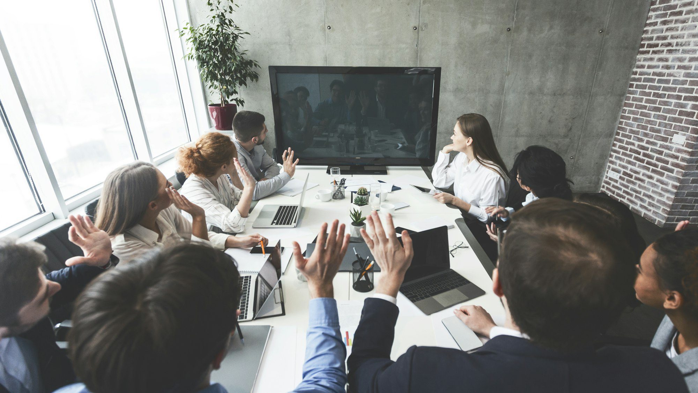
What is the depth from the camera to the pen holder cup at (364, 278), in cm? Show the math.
Opposite edges: (366, 260), (367, 292)
Physical size parallel to the image plane ≈ 13.9 cm
Apparent size = √((367 − 366)² + (292 − 260)²) = 32 px
Focal length ≈ 330 px
Depth = focal length × physical size ÷ apparent size = 330 × 13.9 ÷ 32 = 143.3 cm
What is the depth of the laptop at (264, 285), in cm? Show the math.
Opposite edges: (279, 241), (281, 315)
Physical size parallel to the image plane ≈ 29.1 cm
Apparent size = √((281 − 279)² + (315 − 241)²) = 74 px
Depth = focal length × physical size ÷ apparent size = 330 × 29.1 ÷ 74 = 129.8 cm
